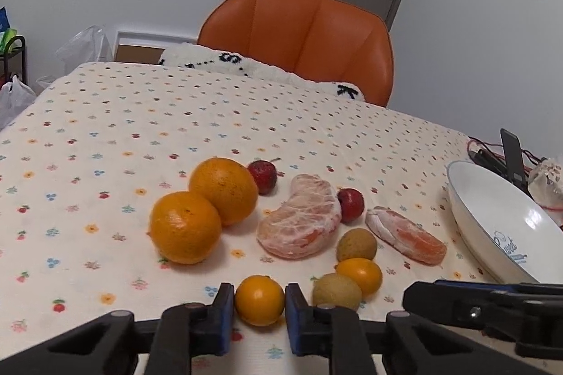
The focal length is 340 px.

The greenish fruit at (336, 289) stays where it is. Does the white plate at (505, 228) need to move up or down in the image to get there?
down

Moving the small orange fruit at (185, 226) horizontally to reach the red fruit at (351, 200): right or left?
right

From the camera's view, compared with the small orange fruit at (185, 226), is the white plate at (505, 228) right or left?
right

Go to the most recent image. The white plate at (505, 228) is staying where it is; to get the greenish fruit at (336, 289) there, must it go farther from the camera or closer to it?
farther

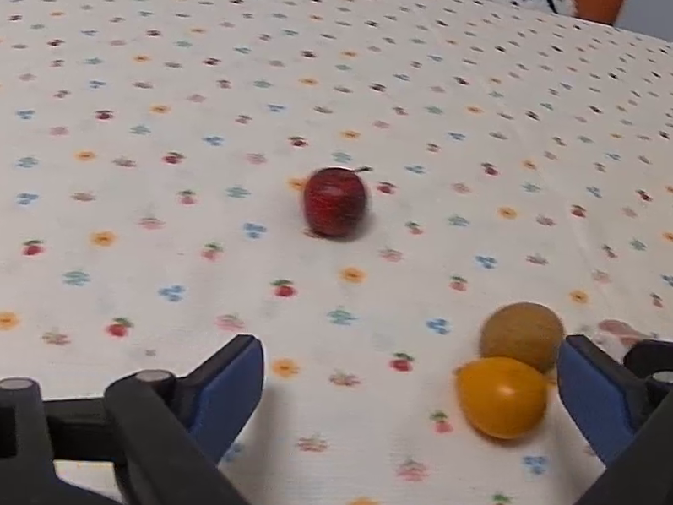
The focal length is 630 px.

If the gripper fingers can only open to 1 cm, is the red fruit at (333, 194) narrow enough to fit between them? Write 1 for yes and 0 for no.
0

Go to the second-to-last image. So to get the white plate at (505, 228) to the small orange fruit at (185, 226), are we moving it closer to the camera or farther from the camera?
closer

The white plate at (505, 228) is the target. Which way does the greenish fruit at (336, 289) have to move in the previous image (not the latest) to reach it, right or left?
right

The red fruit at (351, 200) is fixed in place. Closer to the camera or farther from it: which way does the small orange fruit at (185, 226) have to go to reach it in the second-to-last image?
farther

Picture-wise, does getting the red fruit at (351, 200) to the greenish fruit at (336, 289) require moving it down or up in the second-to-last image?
down

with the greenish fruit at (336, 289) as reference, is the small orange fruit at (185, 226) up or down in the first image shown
up

